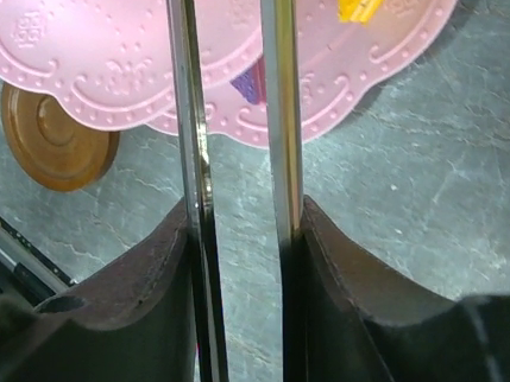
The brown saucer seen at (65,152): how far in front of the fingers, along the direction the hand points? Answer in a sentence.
Along where the gripper points, the separation between its tips and the brown saucer seen at (65,152) is 15.8 centimeters.
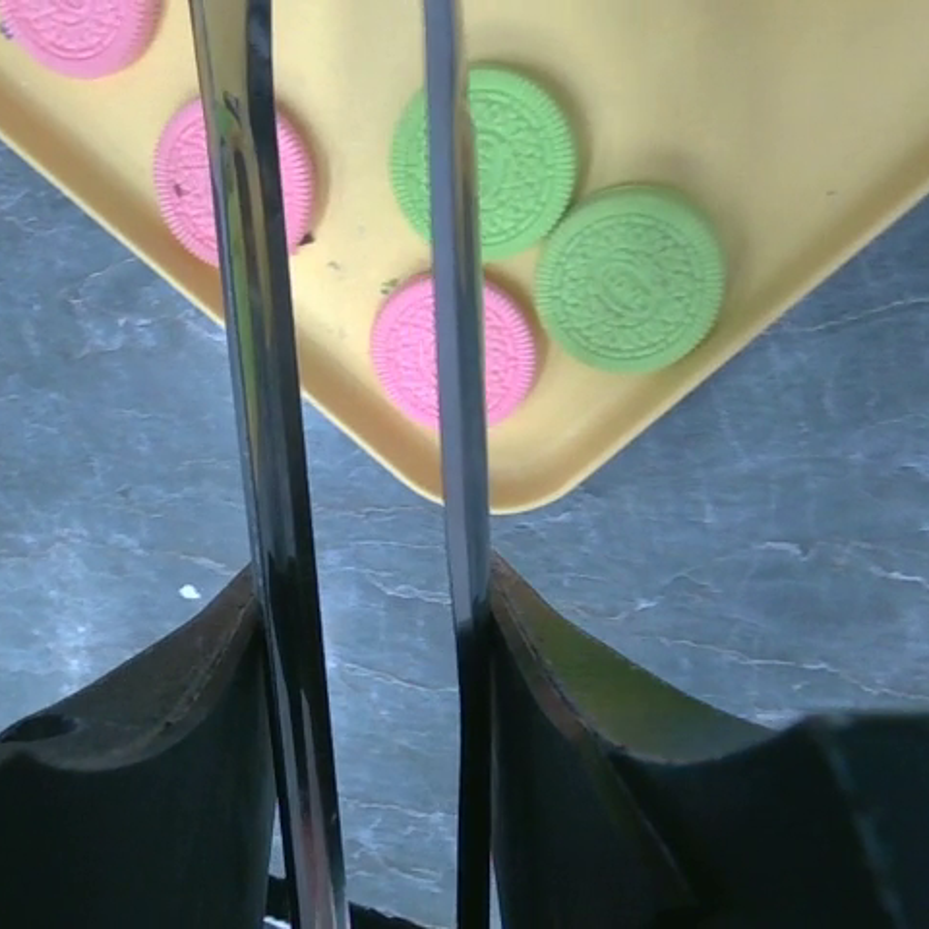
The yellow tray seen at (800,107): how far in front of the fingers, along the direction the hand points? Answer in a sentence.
Along where the gripper points, the separation between its tips and the yellow tray seen at (800,107) is 9.2 centimeters.
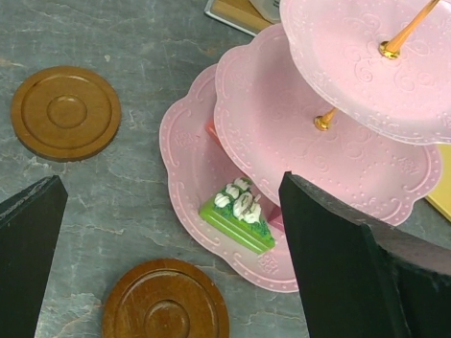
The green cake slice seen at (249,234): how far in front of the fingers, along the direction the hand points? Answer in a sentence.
Along where the gripper points, the separation between its tips and the green cake slice seen at (249,234) is 9.1 centimeters.
